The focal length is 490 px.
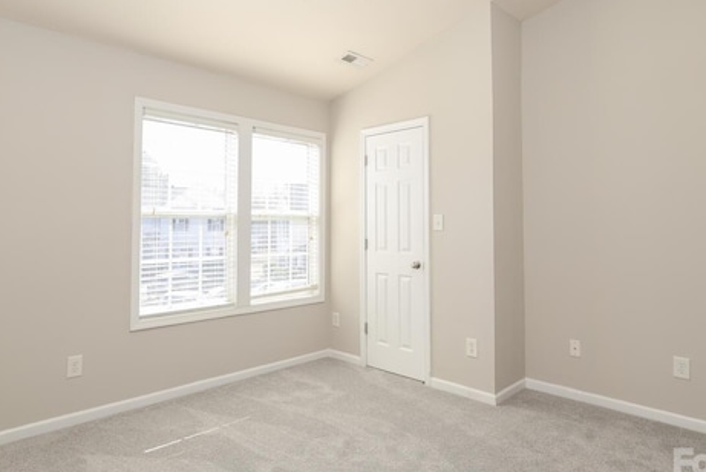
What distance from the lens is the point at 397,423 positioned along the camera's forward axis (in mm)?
3153

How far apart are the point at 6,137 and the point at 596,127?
382cm

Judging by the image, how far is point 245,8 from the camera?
3.04m

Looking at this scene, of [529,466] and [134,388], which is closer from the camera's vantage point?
[529,466]

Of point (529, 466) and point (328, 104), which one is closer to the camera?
point (529, 466)

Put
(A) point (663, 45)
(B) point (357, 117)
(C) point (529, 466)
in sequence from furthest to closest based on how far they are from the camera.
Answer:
(B) point (357, 117) → (A) point (663, 45) → (C) point (529, 466)

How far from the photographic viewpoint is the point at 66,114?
301cm

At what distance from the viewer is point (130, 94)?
3.30 metres

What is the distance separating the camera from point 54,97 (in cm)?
297

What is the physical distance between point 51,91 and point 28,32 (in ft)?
1.16

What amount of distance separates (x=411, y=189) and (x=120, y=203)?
218 cm

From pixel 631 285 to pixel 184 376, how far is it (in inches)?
126

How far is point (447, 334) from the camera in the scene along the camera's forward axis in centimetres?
377

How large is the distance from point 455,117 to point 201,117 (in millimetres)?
1947

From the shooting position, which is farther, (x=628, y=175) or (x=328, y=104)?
(x=328, y=104)

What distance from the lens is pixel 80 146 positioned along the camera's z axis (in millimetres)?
3078

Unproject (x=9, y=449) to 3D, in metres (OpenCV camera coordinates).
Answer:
(-1.92, 1.19, 2.75)

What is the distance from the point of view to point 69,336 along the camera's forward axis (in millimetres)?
3068

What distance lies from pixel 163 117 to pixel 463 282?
99.4 inches

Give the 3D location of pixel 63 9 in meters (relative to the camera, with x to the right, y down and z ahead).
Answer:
(-1.70, -1.33, 2.75)

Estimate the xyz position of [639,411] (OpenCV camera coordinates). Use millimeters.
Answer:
(1878, 1144, 3316)

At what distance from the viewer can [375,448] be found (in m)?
2.81

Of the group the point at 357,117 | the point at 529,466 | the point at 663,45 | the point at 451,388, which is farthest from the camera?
the point at 357,117
